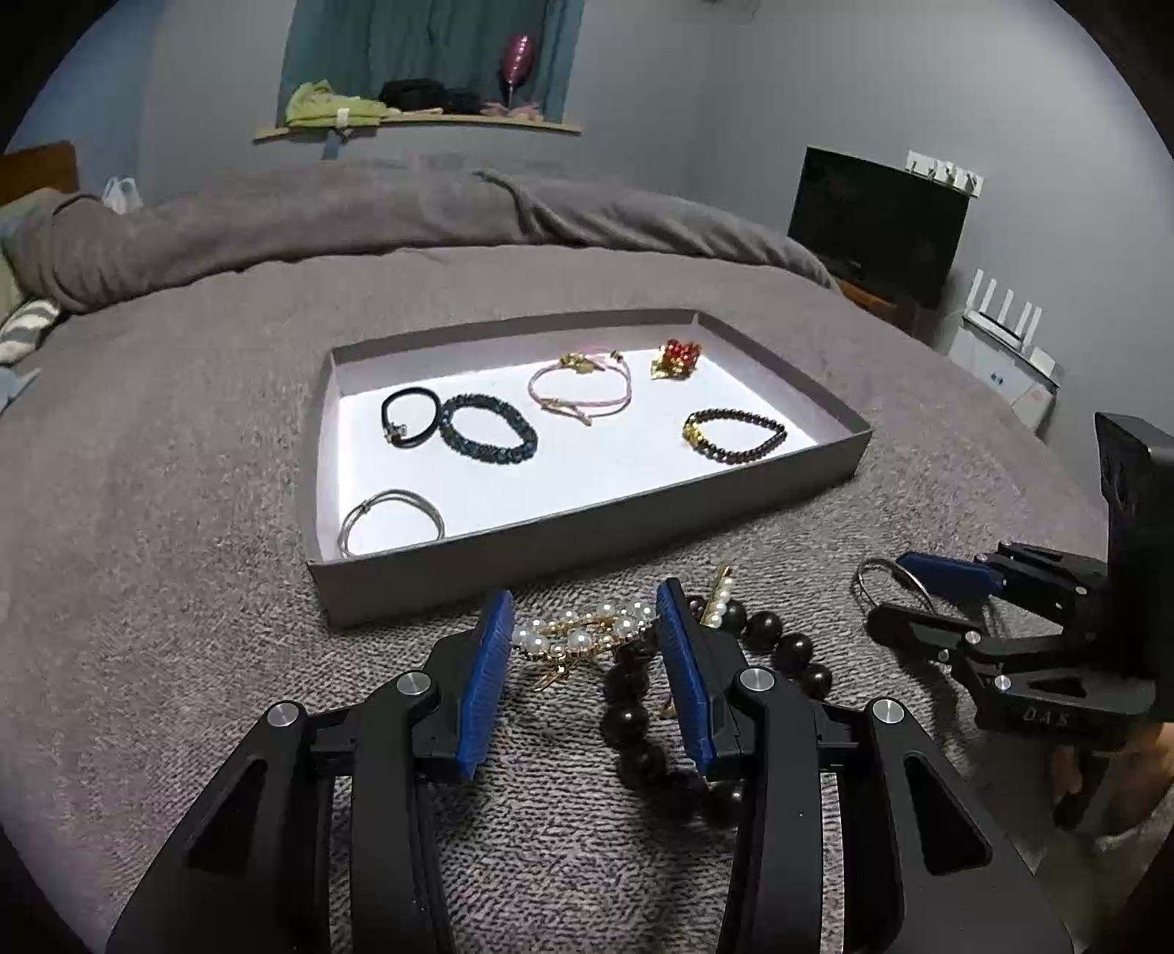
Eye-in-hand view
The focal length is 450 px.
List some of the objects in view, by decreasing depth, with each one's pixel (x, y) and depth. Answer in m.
- black television: [894, 234]; 1.108 m
- red gold brooch: [675, 359]; 0.318 m
- black bead bracelet: [691, 431]; 0.260 m
- black hair tie: [395, 434]; 0.232 m
- dark blue beaded bracelet: [488, 453]; 0.229 m
- black bead bracelet: [642, 765]; 0.110 m

